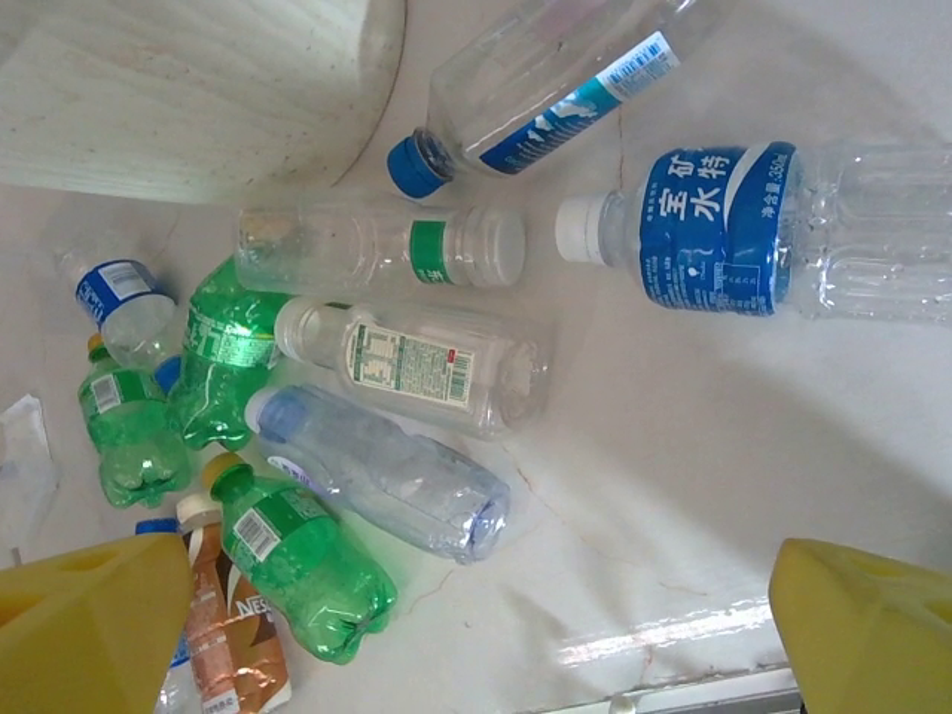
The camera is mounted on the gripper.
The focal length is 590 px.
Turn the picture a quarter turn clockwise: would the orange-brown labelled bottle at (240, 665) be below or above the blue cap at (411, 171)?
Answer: above
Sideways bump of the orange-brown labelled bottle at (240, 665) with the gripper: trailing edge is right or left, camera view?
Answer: right
